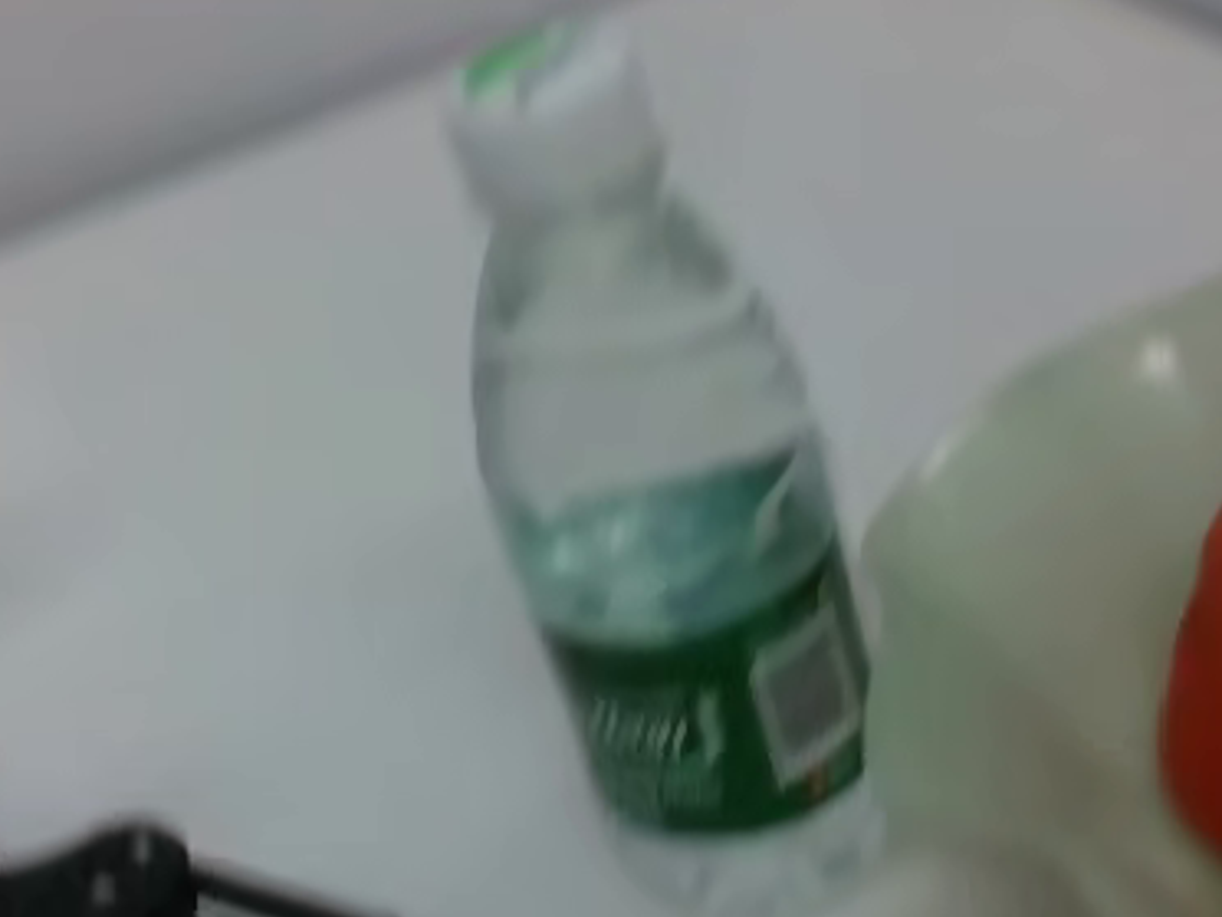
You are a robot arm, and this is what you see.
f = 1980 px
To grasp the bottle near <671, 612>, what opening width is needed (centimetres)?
Around 5.7 centimetres
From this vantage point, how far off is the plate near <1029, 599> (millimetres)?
Around 402 millimetres
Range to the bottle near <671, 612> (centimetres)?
Around 33.6 centimetres
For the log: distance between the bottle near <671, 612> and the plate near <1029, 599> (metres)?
Around 0.101 metres
